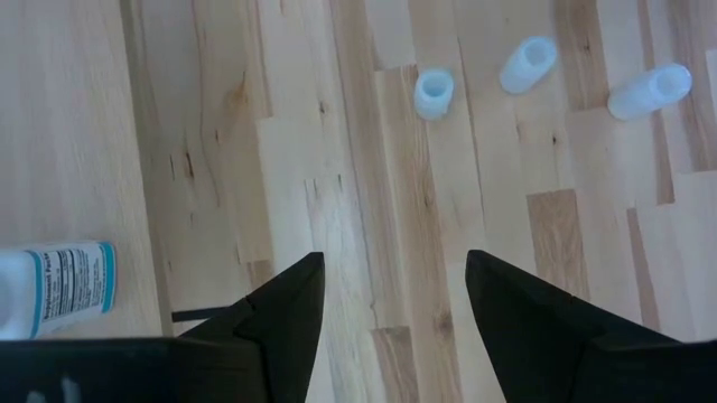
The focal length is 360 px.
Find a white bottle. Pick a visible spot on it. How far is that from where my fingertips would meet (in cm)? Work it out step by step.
Where the fingertips would meet: at (395, 268), depth ≈ 11.0 cm
White bottle: at (58, 278), depth ≈ 20.3 cm
Ahead = object depth - fingertip depth = 20.3 - 11.0 = 9.3 cm
Right of the fingertips ≈ -18.2 cm
Down from the fingertips ≈ 2.2 cm
Distance = √(ahead² + right² + down²) = √(9.3² + (-18.2)² + 2.2²) = 20.6 cm
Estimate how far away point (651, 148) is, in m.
0.344
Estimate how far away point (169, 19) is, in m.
0.398
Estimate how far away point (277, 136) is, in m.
0.385
